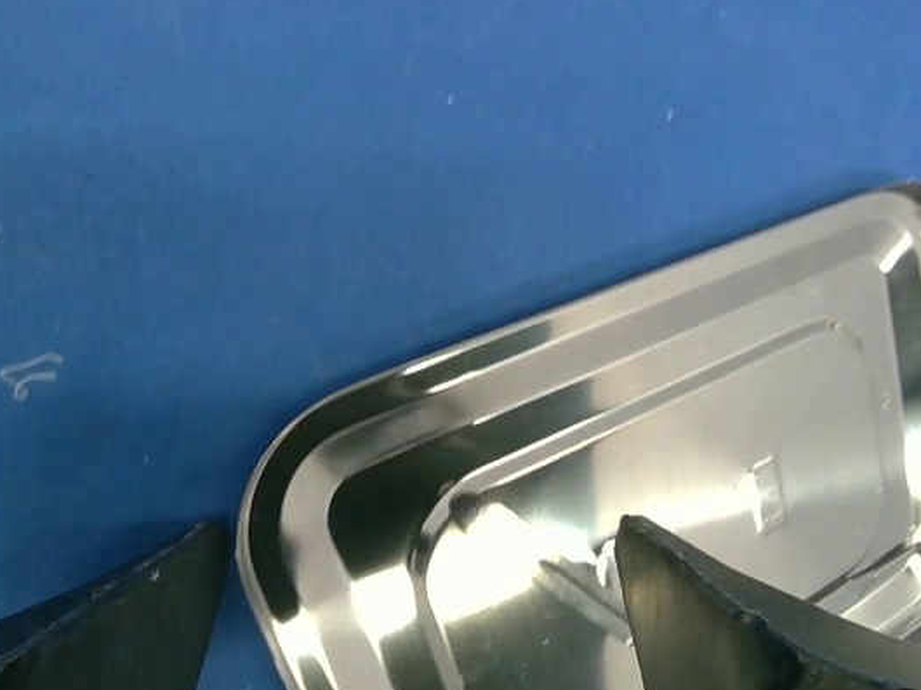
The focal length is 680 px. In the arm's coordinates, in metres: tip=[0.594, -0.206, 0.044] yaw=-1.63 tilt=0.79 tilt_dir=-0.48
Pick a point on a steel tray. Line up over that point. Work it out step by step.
Steel tray: at (675, 428)
Going straight down, the gripper lands at: (398, 508)
Gap right in the picture: about 0.084 m
Gap up in the picture: about 0.014 m
Picture right, in the arm's axes = (cos(yaw), sin(yaw)) = (cos(-1.63), sin(-1.63)) = (-0.059, -0.998)
Picture up, in the arm's axes = (-sin(yaw), cos(yaw)) = (0.998, -0.059)
Move = gap right * picture right + gap up * picture up = 0.084 * (-0.059, -0.998) + 0.014 * (0.998, -0.059) = (0.009, -0.085) m
Goal = tip + move = (0.594, -0.206) + (0.009, -0.085) = (0.603, -0.291) m
Distance to move = sqrt(0.009^2 + (-0.085)^2) = 0.085 m
Lined up already (within 0.02 m)? 0.085 >= 0.02, so no
